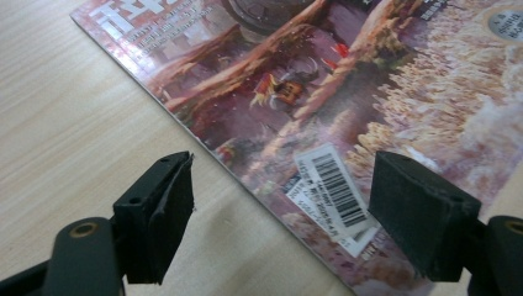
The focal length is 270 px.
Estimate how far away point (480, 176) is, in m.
0.110
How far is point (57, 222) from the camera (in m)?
0.126
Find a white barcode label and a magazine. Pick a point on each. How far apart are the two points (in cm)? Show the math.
White barcode label: at (334, 195), depth: about 11.6 cm
Magazine: at (304, 83), depth: about 14.1 cm
Offset in the image plane: about 5.6 cm
Depth offset = 14.1 - 11.6 = 2.5 cm
Total distance = sqrt(offset in the image plane^2 + depth offset^2) = sqrt(5.6^2 + 2.5^2) = 6.1 cm
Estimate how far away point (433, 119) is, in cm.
12.4
